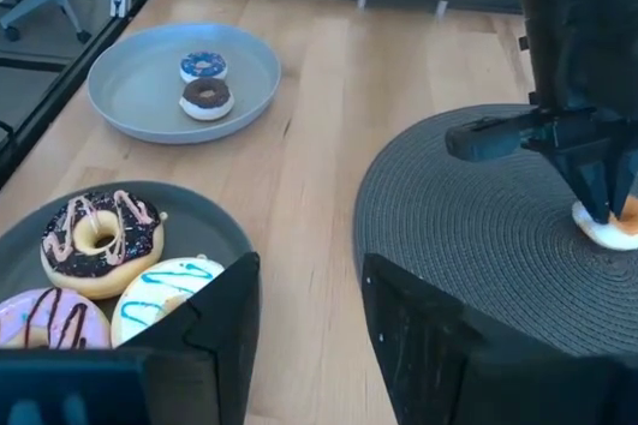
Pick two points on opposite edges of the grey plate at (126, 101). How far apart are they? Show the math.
Real span ≈ 18.8 cm
Edges: (88, 90), (280, 77)
Span in pixels = sqrt((280 - 88)^2 + (90 - 77)^2) = 192 px
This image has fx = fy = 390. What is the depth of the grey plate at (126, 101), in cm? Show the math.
Distance from the camera = focal length * real span / span in pixels = 390 * 18.8 / 192 = 38.2 cm
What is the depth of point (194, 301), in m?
0.08
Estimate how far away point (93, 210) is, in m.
0.27
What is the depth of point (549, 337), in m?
0.25
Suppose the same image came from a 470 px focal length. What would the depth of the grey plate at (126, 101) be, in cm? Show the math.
Distance from the camera = focal length * real span / span in pixels = 470 * 18.8 / 192 = 46.0 cm
